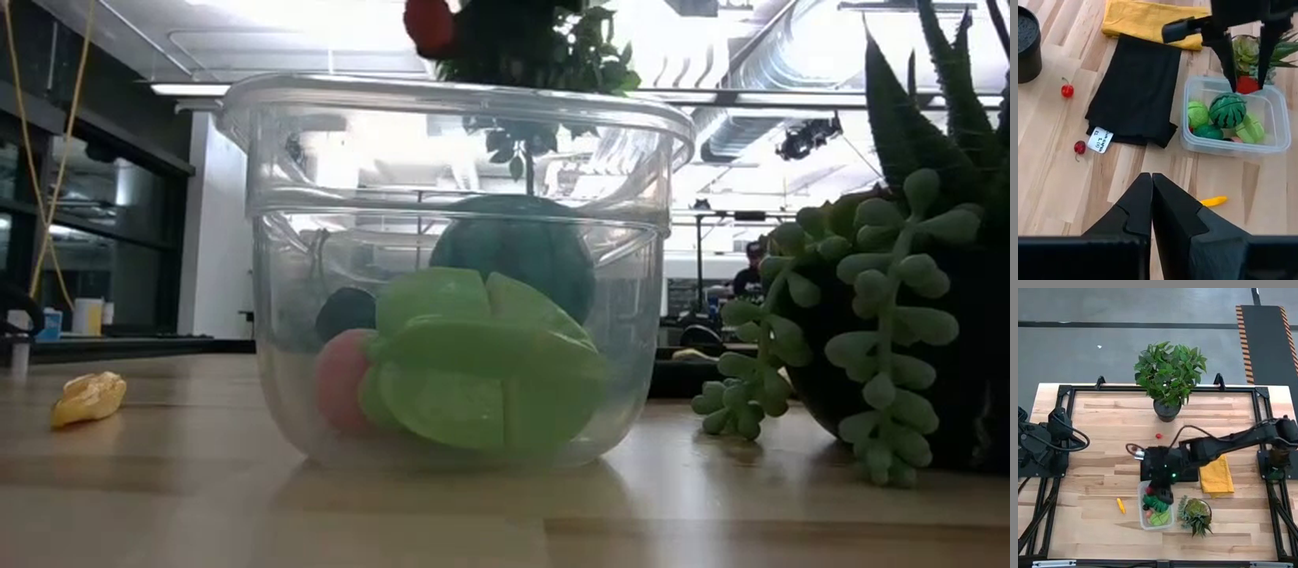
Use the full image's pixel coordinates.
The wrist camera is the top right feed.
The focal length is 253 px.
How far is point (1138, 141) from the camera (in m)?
0.464
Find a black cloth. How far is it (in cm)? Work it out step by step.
Location: (1138, 92)
Edges: (1101, 84), (1172, 100)
Size in the image = √((1172 − 1101)² + (100 − 84)²) = 73 px
Physical size ≈ 14.5 cm
Depth = focal length × physical size ÷ size in the image = 253 × 14.5 ÷ 73 = 50.3 cm
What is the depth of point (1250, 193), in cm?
44.8
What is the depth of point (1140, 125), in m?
0.469
